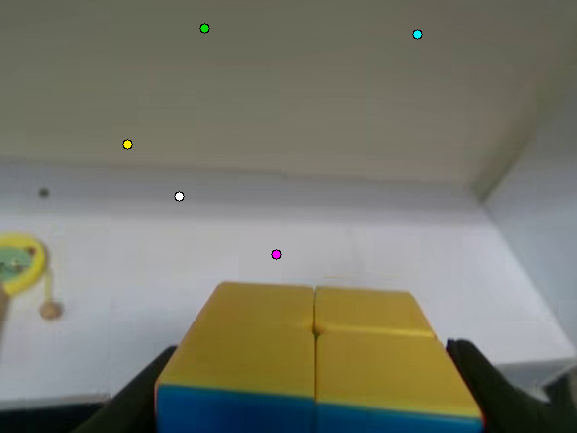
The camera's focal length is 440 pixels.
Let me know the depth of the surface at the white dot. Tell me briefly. It's about 382 millimeters away.
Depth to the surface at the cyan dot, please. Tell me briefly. 348 millimeters from the camera.
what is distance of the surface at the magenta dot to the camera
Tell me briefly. Around 361 millimeters.
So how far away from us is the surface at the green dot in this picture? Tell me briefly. It's about 313 millimeters away.
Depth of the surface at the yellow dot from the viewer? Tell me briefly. Roughly 369 millimeters from the viewpoint.
